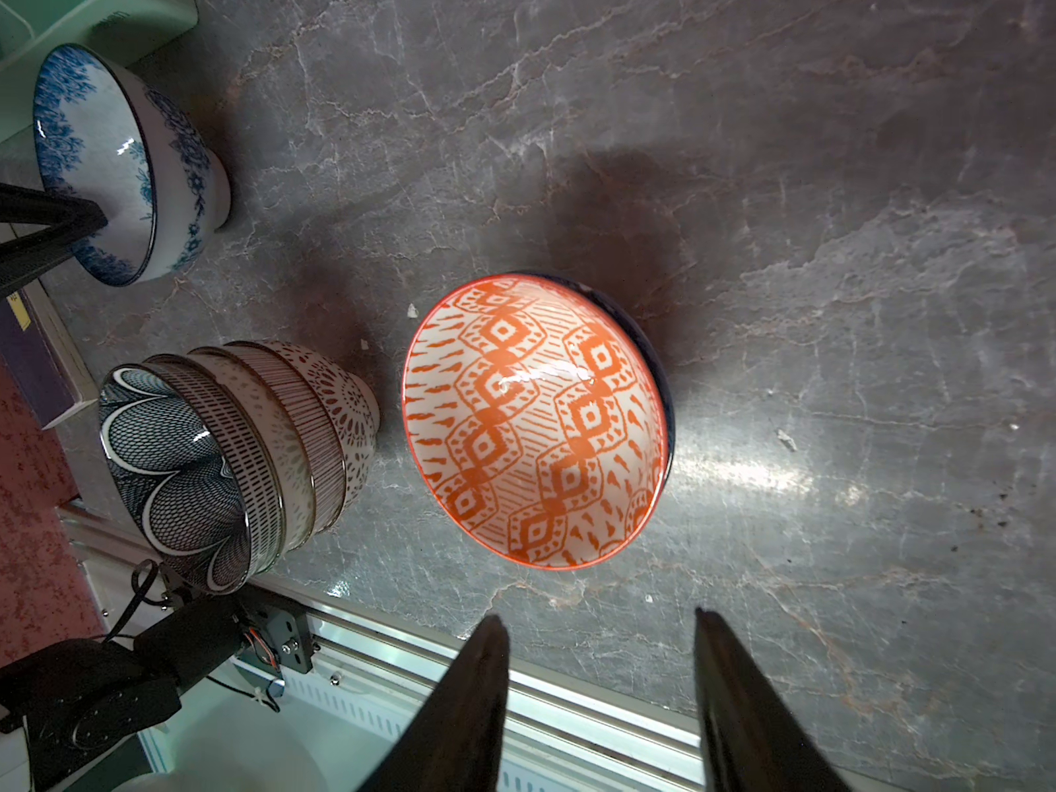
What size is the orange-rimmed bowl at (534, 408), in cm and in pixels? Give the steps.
Physical size ≈ 11.7 cm
Edges: (461, 287), (611, 556)
Size in pixels = sqrt((611 - 461)^2 + (556 - 287)^2) = 308 px
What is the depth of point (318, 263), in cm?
28.5
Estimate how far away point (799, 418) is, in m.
0.210
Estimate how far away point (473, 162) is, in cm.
23.0
